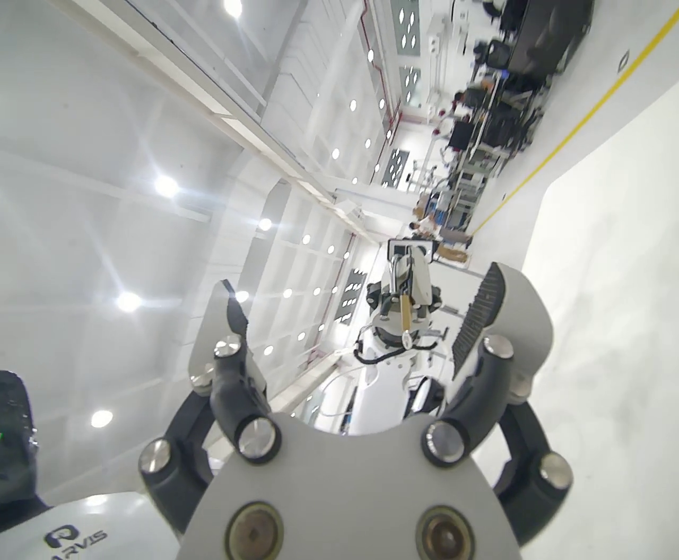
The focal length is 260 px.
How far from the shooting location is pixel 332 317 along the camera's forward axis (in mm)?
6901

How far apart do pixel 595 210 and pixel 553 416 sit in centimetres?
29.1

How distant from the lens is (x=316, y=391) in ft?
20.615

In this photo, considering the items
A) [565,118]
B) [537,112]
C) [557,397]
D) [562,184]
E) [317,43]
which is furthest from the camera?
[317,43]

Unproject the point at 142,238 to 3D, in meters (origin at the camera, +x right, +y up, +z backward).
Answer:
(-2.441, 0.313, -3.014)

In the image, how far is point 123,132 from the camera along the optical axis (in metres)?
2.579

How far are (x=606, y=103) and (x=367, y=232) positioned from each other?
17.371 ft

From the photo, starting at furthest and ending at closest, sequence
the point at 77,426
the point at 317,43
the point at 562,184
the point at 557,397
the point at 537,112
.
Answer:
the point at 317,43, the point at 537,112, the point at 77,426, the point at 562,184, the point at 557,397

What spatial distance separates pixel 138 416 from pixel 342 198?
210.19 inches

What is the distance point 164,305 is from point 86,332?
899 millimetres

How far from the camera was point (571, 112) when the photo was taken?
7.506 ft

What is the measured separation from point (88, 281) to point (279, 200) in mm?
3052

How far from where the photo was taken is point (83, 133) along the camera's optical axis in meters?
2.295

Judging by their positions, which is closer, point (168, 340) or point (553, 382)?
point (553, 382)

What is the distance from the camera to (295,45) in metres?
3.993

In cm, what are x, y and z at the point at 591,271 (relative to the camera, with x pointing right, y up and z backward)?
(33.0, -1.0, -31.3)

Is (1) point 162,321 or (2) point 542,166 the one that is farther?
(1) point 162,321

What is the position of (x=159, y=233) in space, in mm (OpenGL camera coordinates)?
(-2326, 394, -3158)

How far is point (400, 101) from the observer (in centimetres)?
664.8

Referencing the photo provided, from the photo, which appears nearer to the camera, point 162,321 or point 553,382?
point 553,382

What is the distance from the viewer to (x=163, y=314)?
3436 millimetres

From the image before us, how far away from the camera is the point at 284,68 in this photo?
3.996 metres

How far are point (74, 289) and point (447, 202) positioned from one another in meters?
6.461
